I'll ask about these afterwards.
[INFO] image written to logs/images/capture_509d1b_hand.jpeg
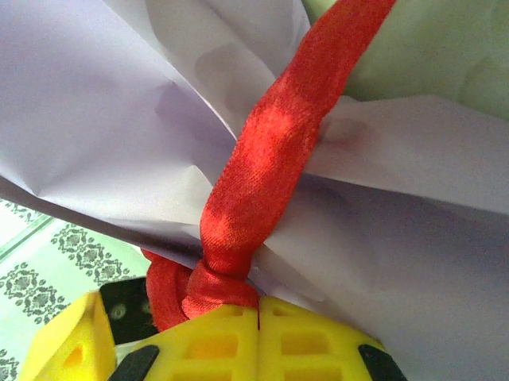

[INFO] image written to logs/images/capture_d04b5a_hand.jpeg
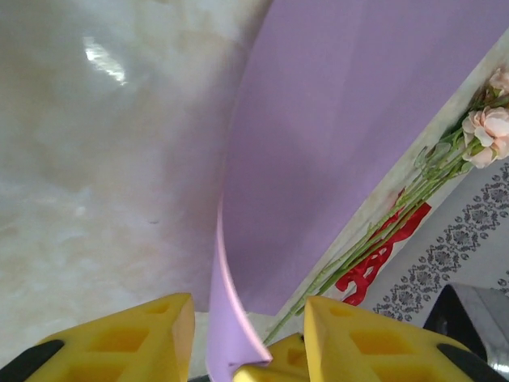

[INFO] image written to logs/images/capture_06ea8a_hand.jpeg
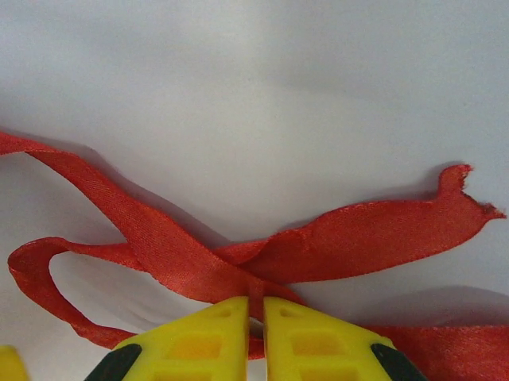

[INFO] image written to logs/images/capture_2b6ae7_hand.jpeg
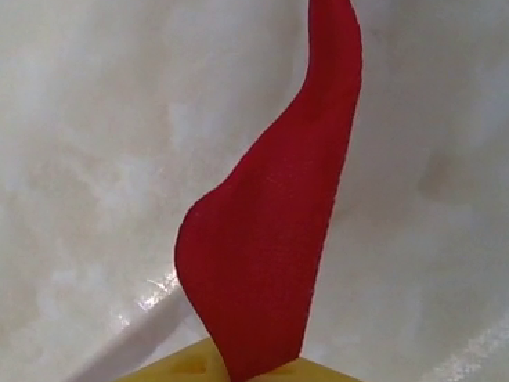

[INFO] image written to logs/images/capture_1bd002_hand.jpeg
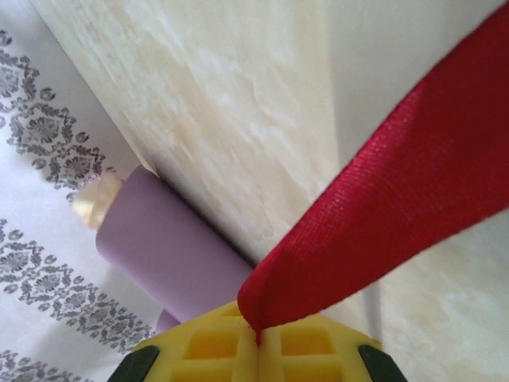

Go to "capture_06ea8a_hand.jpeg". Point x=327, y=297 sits 9 centimetres from the camera.
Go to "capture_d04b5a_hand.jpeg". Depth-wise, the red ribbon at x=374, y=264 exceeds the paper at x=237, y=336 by 36 centimetres.
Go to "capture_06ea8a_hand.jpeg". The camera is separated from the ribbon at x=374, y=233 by 8 centimetres.
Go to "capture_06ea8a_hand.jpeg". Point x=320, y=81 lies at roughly 7 centimetres from the camera.
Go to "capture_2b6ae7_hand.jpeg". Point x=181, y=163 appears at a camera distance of 13 centimetres.
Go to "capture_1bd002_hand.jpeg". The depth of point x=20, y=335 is 45 centimetres.
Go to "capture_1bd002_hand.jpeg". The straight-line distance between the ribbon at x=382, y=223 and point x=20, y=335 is 56 centimetres.
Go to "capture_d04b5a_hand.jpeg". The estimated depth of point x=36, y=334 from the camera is 16 centimetres.
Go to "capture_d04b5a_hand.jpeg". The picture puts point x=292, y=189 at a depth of 25 centimetres.
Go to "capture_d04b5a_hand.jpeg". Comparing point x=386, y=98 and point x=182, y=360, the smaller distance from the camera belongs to point x=182, y=360.
